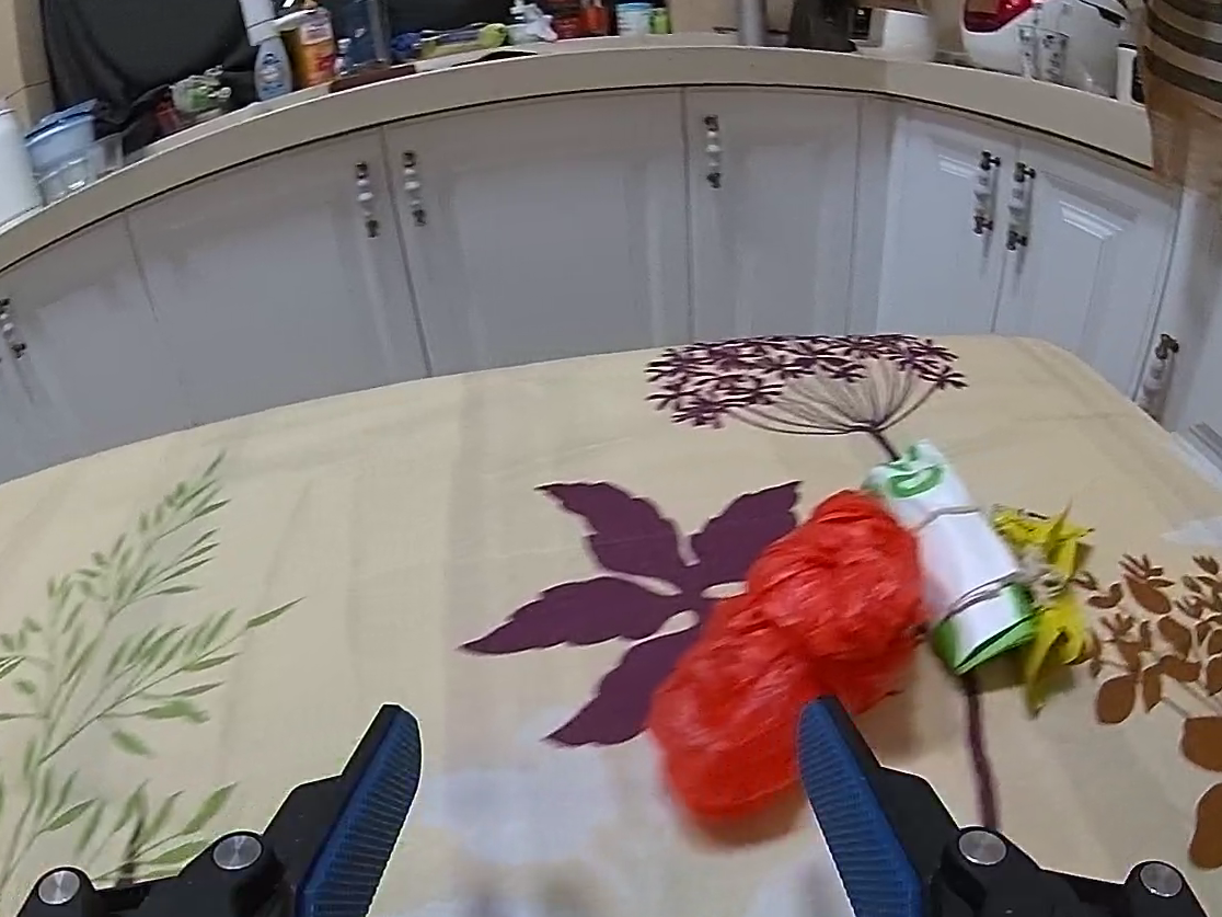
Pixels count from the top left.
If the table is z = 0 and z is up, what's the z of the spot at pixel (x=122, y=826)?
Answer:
It's 0.0 centimetres up.
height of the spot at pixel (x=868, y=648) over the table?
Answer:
Its height is 3.6 centimetres.
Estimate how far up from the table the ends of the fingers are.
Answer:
The tips are 4.4 centimetres up.
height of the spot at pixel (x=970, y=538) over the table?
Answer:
Its height is 2.8 centimetres.
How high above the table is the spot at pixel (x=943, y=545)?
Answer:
It's 2.5 centimetres up.
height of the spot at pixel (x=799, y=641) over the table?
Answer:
Its height is 3.3 centimetres.
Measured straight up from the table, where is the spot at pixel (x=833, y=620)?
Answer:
It's 3.8 centimetres up.
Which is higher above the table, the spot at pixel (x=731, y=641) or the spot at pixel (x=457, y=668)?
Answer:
The spot at pixel (x=731, y=641) is higher.
